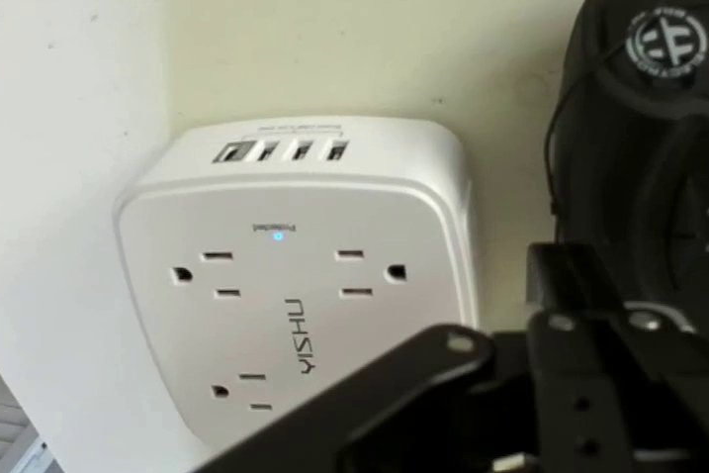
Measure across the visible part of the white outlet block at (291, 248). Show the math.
Physical size: about 10.8 cm
Endpoints: (138, 322), (463, 166)
Size in pixels = sqrt((463 - 138)^2 + (322 - 166)^2) = 361 px
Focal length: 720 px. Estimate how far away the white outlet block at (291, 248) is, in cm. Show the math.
Depth = focal length * physical size / size in pixels = 720 * 10.8 / 361 = 21.5 cm
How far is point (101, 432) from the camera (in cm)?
31.3
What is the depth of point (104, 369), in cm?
29.2
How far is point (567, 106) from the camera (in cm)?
18.0
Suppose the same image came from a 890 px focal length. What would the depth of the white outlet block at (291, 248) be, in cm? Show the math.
Depth = focal length * physical size / size in pixels = 890 * 10.8 / 361 = 26.6 cm
